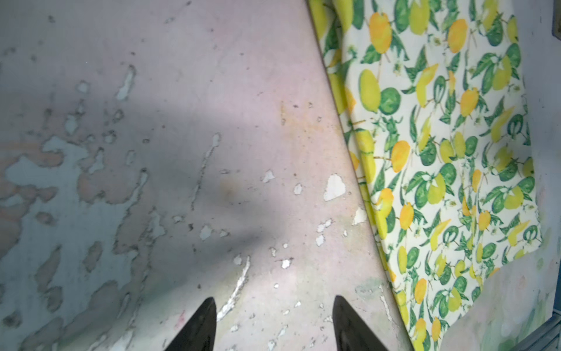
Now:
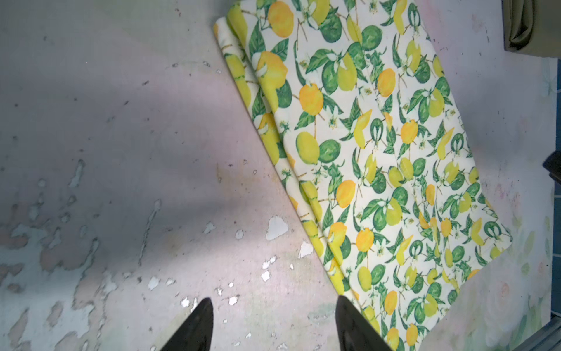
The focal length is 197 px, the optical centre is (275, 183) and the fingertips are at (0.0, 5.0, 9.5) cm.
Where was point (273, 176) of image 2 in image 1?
[336, 128]
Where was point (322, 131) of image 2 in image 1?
[385, 75]
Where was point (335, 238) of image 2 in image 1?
[383, 207]
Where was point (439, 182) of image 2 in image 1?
[486, 168]
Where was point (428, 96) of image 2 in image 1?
[496, 62]
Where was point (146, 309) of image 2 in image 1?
[196, 263]
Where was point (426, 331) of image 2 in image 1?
[447, 326]
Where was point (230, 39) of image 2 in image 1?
out of view
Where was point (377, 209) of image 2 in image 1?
[421, 183]
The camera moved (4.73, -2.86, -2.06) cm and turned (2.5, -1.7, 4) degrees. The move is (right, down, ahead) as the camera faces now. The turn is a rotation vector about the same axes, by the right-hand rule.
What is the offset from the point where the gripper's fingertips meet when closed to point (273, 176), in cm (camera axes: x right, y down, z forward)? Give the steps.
In image 1: (336, 128)
Lens distortion: small
Corrected for the turn = (336, 128) rotated by (-2.5, 1.7, -4) degrees = (338, 132)
Parallax in x = 338 - 273 = 65 px
Pixels from centre = 338 - 275 = 63 px
Depth = (focal length * move right - pixels from centre * move ahead) / parallax = (197 * 4.73 - 63 * (-2.06)) / 65 = (931.81 - (-129.78)) / 65 = 1061.59 / 65 = 16.3 cm
Right of the camera = (x - centre x) * depth / focal length = (273 - 275) * 16.3 / 197 = -0.2 cm
Down from the camera = (y - centre y) * depth / focal length = (176 - 183) * 16.3 / 197 = -0.6 cm
From the fingertips = (right, down, depth) - fingertips = (-0.2, -0.6, 16.3) - (0.0, 5.0, 9.5) = (-0.2, -5.6, 6.8) cm
Would the fingertips close on that exact spot? no
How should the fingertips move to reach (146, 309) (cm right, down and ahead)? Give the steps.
In image 1: (196, 263)
Lens distortion: small
Corrected for the turn = (196, 263) rotated by (-2.5, 1.7, -4) degrees = (207, 277)
Parallax in x = 207 - 146 = 61 px
Pixels from centre = 207 - 275 = -68 px
Depth = (focal length * move right - pixels from centre * move ahead) / parallax = (197 * 4.73 - (-68) * (-2.06)) / 61 = (931.81 - 140.08) / 61 = 791.73 / 61 = 13.0 cm
Right of the camera ~ -8.6 cm
Down from the camera ~ 7.8 cm
From the fingertips = (right, down, depth) - fingertips = (-8.6, 7.8, 13.0) - (0.0, 5.0, 9.5) = (-8.6, 2.8, 3.5) cm
Would the fingertips close on that exact spot? no
